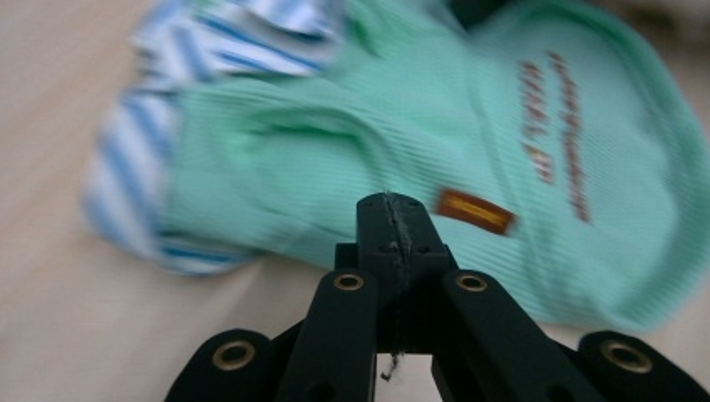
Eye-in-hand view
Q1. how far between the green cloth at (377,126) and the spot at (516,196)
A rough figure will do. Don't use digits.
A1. sixty-six millimetres

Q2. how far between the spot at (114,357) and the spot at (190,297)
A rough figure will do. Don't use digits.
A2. twenty-nine millimetres

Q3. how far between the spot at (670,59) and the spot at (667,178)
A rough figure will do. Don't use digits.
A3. eighty-eight millimetres

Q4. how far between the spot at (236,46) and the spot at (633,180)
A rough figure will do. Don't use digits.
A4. one hundred eighty-nine millimetres

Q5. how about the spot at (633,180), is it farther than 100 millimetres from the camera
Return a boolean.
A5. true

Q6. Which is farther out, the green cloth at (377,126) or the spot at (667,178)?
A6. the spot at (667,178)

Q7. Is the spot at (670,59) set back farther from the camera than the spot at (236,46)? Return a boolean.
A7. true

